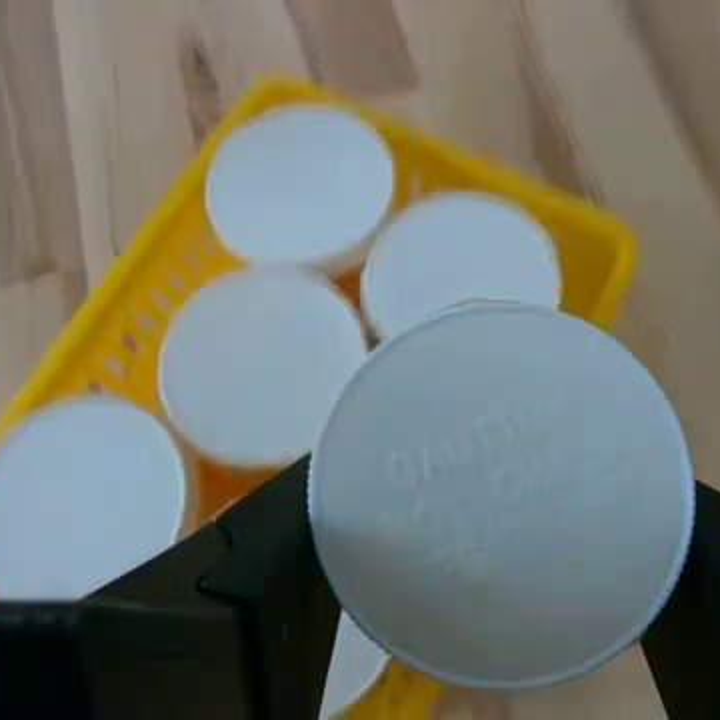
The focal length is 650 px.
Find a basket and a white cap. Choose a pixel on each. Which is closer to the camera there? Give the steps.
Basket: at (101, 357), depth ≈ 15.3 cm
White cap: at (501, 487), depth ≈ 7.4 cm
Comparison: 7.4 < 15.3
Answer: white cap
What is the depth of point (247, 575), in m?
0.063
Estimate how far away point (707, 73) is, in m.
0.251
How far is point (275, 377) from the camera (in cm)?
13.8
